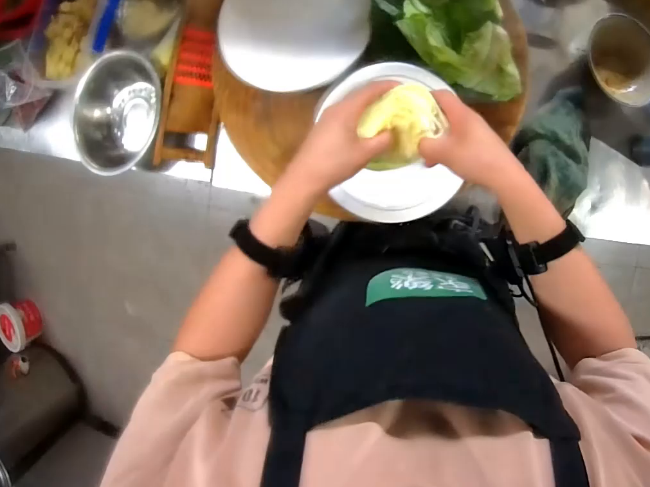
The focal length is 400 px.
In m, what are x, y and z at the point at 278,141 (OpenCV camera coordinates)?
(-0.069, -0.141, 0.547)

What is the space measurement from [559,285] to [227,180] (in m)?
0.545

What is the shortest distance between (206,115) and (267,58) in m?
0.180

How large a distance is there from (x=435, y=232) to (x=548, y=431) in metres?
0.336

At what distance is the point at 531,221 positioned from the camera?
33.7 cm

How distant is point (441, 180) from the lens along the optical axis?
0.482 m

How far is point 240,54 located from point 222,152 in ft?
0.720

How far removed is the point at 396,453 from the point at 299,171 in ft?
0.838

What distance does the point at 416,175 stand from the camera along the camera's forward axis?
0.497m

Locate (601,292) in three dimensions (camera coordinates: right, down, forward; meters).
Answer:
(0.262, 0.056, 0.314)

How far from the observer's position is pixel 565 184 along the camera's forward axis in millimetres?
533

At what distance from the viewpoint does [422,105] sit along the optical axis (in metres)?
0.385

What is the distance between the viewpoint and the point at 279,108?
549 mm

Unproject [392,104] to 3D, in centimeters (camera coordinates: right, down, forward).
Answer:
(6.5, -13.9, 37.3)

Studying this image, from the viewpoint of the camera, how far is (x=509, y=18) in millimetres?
477

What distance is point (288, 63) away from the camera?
1.612 feet

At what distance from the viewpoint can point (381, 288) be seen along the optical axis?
1.235ft

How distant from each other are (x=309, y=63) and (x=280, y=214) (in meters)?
0.242
